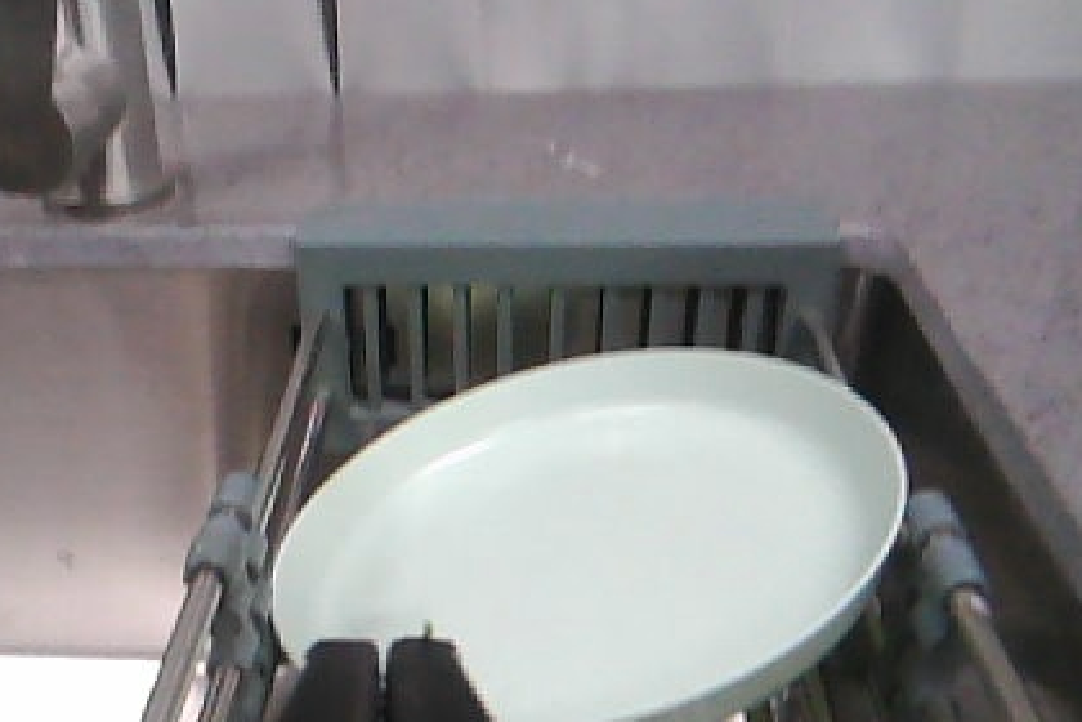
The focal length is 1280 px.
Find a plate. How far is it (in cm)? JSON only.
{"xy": [640, 537], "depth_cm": 39.4}
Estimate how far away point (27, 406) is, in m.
0.528
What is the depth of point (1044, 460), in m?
0.331
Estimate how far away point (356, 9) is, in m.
0.610
